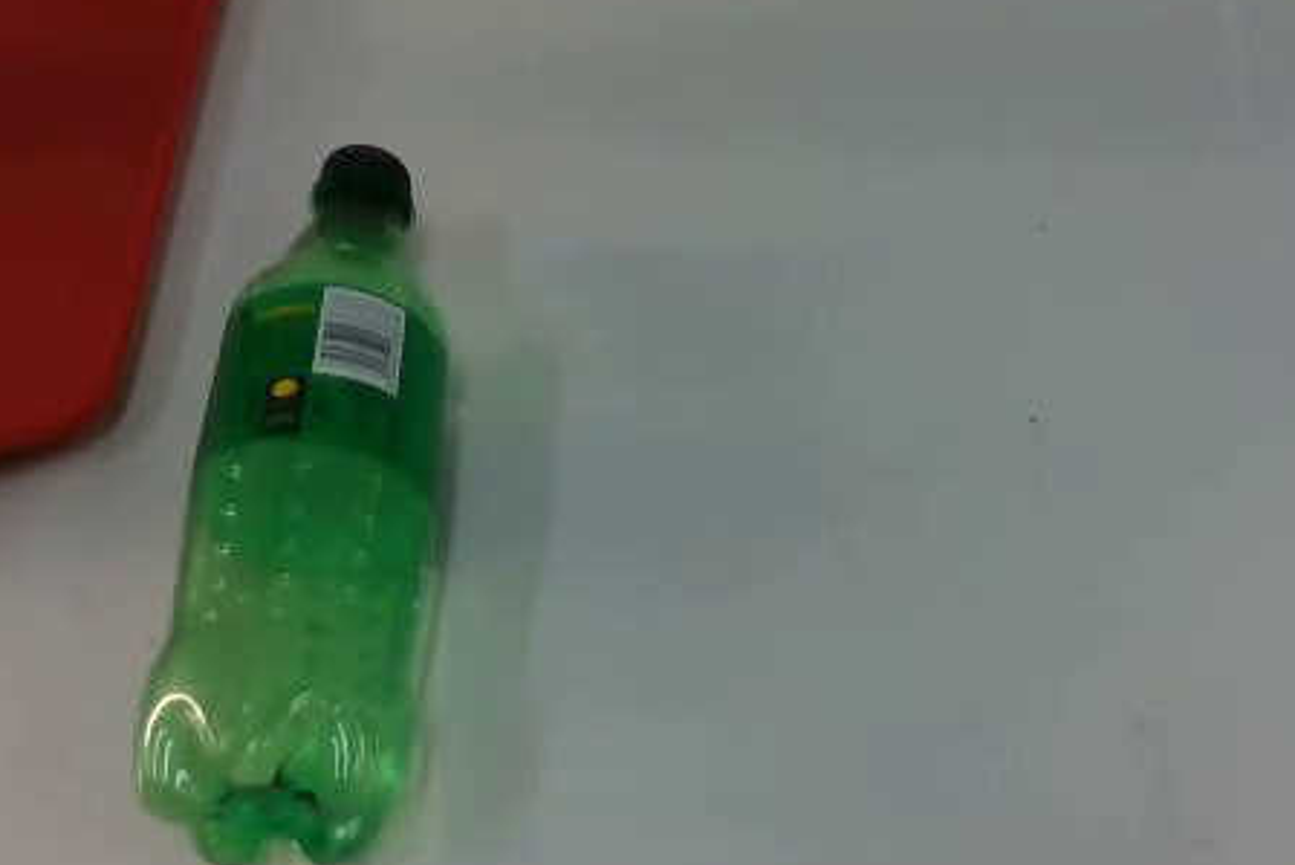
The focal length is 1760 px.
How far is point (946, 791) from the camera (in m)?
0.451
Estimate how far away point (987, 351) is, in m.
0.552
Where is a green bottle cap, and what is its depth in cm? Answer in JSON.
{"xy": [368, 175], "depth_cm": 56.0}
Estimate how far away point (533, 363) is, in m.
0.557
